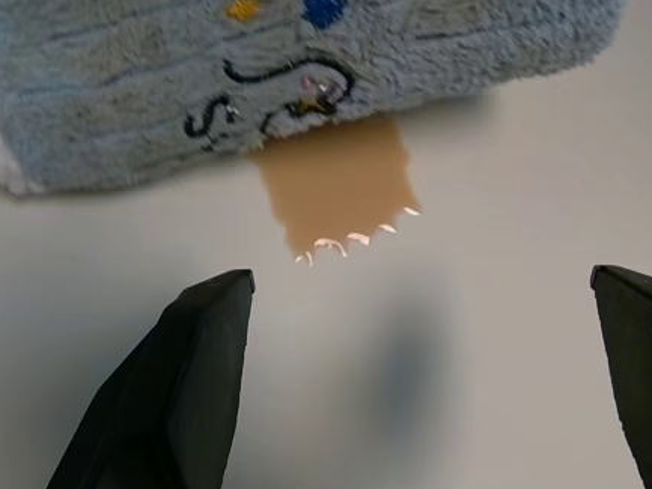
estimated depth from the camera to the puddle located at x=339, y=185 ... 0.18 m
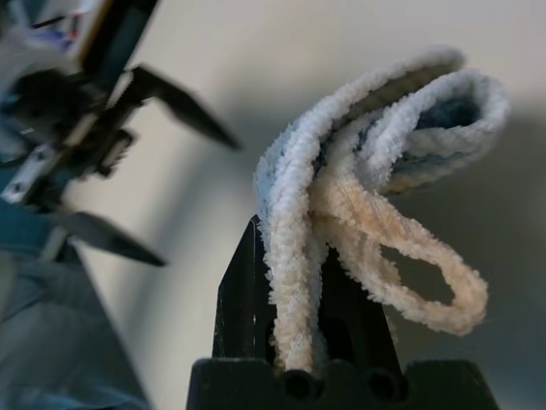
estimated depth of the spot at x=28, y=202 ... 0.19 m
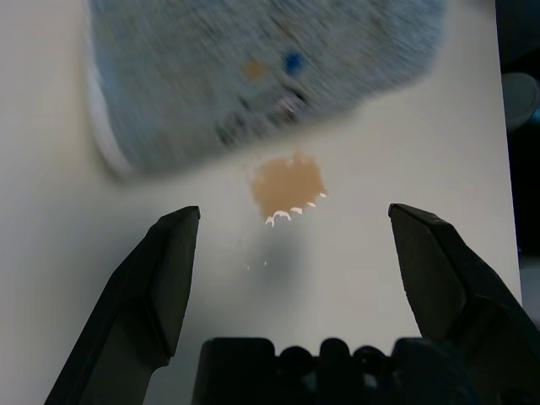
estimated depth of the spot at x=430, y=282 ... 0.09 m
